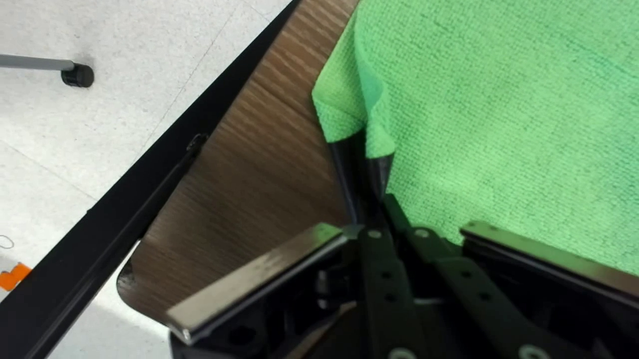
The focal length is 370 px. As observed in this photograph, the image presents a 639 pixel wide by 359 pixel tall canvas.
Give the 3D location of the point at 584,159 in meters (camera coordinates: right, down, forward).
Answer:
(0.135, -0.011, 0.188)

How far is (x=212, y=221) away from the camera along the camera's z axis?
19.6 cm

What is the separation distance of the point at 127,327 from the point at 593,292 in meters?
1.27

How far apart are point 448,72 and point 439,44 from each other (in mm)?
14

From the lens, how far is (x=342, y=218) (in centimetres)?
19.6

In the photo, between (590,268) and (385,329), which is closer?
(385,329)

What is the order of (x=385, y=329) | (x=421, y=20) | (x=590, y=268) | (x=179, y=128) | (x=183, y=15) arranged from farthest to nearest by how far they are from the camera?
(x=183, y=15)
(x=179, y=128)
(x=421, y=20)
(x=590, y=268)
(x=385, y=329)

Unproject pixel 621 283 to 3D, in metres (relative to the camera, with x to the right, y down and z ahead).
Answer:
(0.079, 0.027, 0.096)

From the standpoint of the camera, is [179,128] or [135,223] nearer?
[135,223]

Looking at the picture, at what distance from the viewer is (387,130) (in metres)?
0.17

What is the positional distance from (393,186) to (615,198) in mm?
120

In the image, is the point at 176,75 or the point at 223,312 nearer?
the point at 223,312

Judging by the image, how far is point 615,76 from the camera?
0.577 feet

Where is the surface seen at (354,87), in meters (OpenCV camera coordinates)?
(0.016, -0.044, 0.172)

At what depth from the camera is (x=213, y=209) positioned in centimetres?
19.5

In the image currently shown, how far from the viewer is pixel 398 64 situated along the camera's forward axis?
171 millimetres

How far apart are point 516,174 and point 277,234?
129mm

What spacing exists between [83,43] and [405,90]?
95.9 centimetres

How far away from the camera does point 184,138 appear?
0.22 metres

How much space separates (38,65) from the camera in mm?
737

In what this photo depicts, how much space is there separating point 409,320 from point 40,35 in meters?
1.10

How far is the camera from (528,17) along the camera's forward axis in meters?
0.17

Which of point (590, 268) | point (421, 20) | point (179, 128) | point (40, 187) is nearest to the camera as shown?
point (590, 268)
